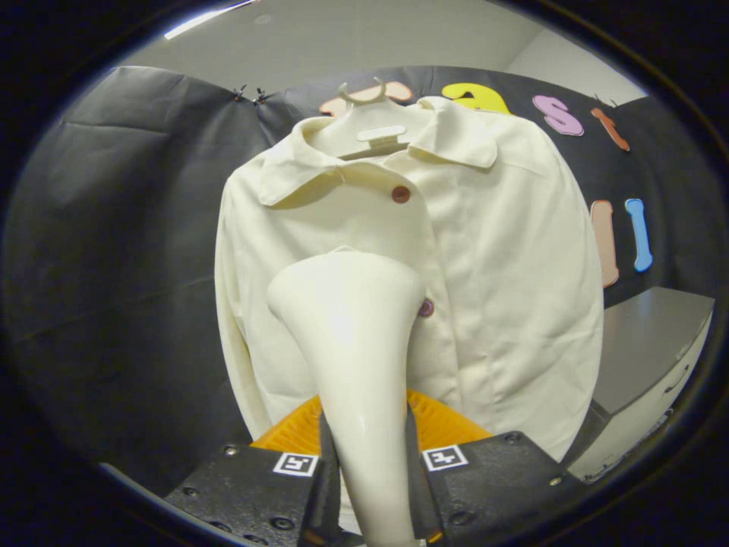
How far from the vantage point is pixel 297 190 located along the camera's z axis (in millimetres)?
192

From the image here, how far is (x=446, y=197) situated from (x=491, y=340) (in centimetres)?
14.2

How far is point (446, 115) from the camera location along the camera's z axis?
7.39 inches

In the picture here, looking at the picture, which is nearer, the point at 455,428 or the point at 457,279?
the point at 455,428

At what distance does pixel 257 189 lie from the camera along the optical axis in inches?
8.17

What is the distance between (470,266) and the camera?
181mm

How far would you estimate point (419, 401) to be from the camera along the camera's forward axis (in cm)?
10.8

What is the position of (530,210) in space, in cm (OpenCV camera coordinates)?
(15.1, -6.7, 17.8)

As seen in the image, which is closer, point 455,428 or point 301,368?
point 455,428

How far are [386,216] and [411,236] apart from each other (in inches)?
1.06

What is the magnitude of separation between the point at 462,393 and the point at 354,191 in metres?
0.213

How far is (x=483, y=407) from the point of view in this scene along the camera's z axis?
0.165 meters

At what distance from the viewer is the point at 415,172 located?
0.635 feet

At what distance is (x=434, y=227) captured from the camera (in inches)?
7.35

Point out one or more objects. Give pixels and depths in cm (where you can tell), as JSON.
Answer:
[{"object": "black cloth wall", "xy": [106, 251]}, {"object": "glossy cream-white plastic garment steamer", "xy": [352, 335]}, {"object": "flat collar", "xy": [464, 142], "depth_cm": 19.2}, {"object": "pale plastic hanger", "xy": [371, 114]}, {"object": "grey-topped white cabinet", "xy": [645, 358]}]

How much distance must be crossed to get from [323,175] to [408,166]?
76 mm

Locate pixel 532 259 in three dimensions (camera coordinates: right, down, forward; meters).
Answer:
(0.146, -0.015, 0.176)
